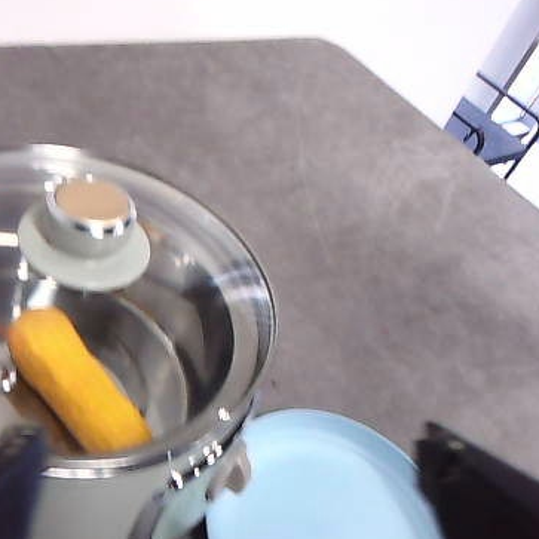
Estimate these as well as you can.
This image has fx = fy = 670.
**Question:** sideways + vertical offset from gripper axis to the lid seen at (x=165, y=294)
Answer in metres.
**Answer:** left by 0.048 m; down by 0.083 m

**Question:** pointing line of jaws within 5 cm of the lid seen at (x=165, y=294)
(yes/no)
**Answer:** no

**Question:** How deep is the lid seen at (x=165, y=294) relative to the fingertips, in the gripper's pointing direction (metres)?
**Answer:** around 0.333 m

